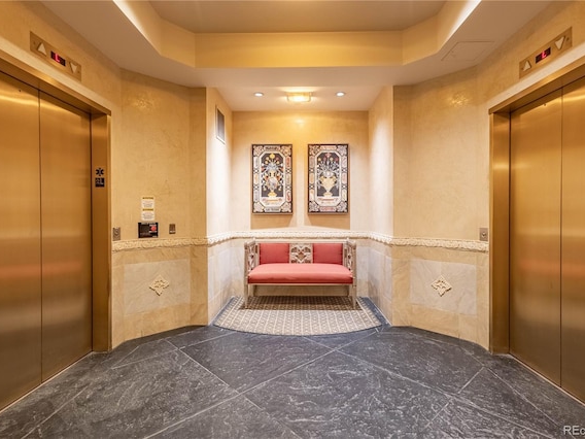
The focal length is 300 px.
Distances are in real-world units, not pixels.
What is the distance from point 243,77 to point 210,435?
3.58 metres

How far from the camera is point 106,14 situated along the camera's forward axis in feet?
8.46

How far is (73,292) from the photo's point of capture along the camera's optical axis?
308 cm

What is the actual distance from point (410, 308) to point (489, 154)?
2077 mm

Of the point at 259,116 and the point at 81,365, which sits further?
the point at 259,116

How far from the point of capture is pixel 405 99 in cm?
394

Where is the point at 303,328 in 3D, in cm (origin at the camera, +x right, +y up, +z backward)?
(15, -141, -392)

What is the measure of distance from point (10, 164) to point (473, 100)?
444cm

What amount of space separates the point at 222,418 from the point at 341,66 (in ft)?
11.5

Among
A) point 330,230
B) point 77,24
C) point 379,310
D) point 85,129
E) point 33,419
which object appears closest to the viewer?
point 33,419

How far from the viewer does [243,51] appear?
3421mm

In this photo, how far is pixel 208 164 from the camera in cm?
409

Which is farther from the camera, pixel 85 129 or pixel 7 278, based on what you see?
pixel 85 129

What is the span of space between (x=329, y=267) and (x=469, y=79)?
124 inches

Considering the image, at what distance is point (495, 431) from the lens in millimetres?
2015

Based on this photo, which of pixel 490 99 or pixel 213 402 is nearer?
pixel 213 402

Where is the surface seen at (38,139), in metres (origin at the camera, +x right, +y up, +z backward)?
(-2.19, 0.69, -2.67)

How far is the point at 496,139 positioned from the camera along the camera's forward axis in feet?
10.2

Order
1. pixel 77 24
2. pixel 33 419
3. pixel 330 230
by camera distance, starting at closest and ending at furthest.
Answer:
pixel 33 419
pixel 77 24
pixel 330 230

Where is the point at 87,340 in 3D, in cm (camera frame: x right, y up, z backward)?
(-217, -128, -326)

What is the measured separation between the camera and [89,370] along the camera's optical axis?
116 inches

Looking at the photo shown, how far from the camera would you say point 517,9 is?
7.99 feet

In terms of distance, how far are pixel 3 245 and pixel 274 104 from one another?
399 centimetres
